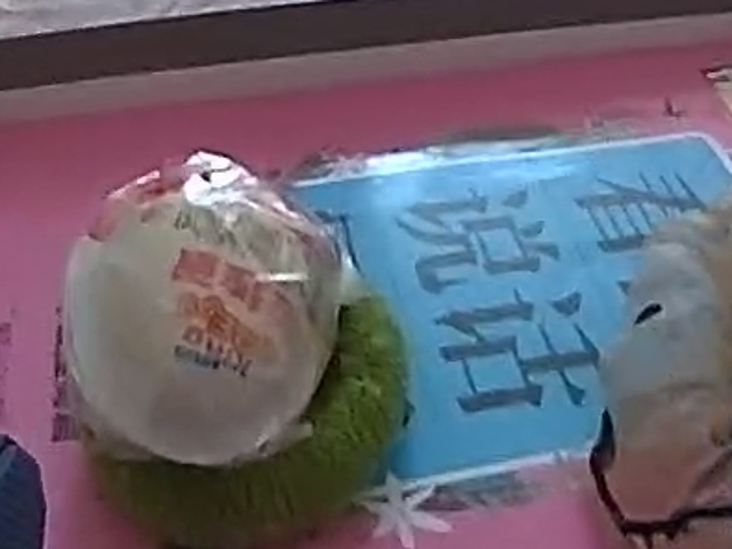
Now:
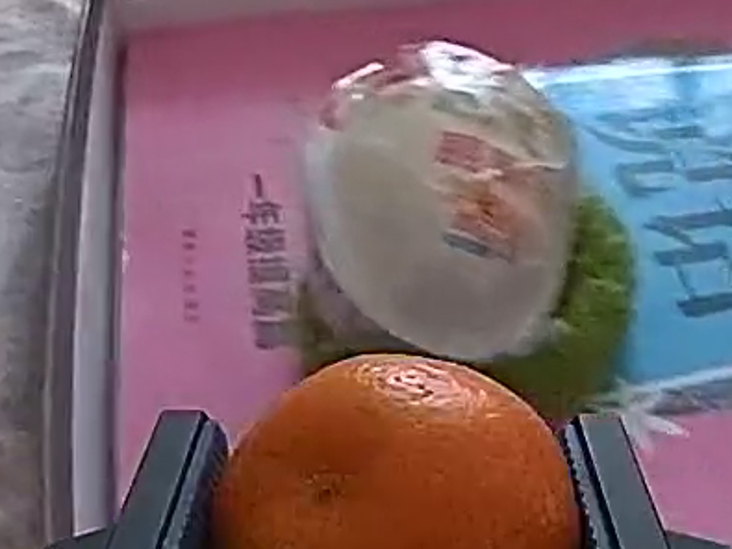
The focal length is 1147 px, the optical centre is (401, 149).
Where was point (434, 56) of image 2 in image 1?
[191, 170]
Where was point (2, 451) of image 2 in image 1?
out of view
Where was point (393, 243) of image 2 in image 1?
[133, 355]
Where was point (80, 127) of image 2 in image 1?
out of view
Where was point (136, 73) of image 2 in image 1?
out of view
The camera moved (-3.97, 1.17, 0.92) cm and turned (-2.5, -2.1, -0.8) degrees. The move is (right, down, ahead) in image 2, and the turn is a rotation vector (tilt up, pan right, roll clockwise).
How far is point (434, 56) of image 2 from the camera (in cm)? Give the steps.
In image 1: (191, 170)
Lens distortion: small
With the camera's turn undone = (191, 170) rotated by (2.5, 2.1, 0.8) degrees = (234, 117)
Shift in x = 234 - 434 = -200 px
Pixels from centre = 234 - 401 = -167 px
Depth = (focal length × move right - pixels from centre × move ahead) / shift = (1147 × (-3.97) - (-167) × 0.92) / (-200) = (-4553.59 - (-153.64)) / (-200) = -4399.95 / (-200) = 22.0 cm
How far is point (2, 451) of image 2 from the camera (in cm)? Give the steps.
In image 1: out of view, so can't triangulate
Depth by eye ≈ 22.1 cm
